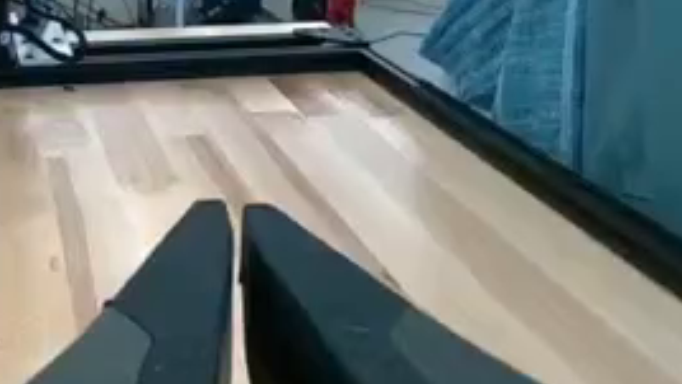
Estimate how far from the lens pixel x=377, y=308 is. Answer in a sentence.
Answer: From the look of it, pixel x=377, y=308 is 7.9 centimeters from the camera.
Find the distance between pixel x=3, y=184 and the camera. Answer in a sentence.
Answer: From where the picture was taken, pixel x=3, y=184 is about 53.1 centimeters away.
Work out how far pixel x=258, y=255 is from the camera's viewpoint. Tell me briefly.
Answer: Pixel x=258, y=255 has a depth from the camera of 9.0 centimeters.
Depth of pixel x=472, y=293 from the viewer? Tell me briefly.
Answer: From the lens, pixel x=472, y=293 is about 47.9 centimeters away.
